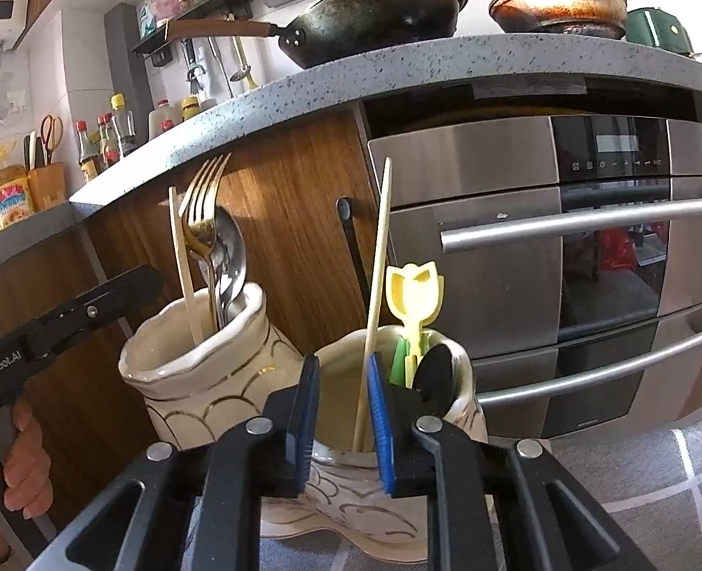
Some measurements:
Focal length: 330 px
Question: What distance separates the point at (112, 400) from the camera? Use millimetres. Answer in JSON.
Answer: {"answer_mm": 423}

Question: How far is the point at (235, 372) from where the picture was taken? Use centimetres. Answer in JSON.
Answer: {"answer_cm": 12.3}

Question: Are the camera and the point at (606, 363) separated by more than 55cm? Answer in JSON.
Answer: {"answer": false}

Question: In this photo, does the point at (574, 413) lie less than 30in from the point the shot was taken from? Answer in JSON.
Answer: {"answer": true}

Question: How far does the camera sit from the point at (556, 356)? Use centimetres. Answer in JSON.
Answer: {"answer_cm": 37.2}

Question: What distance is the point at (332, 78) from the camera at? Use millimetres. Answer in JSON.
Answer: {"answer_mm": 256}

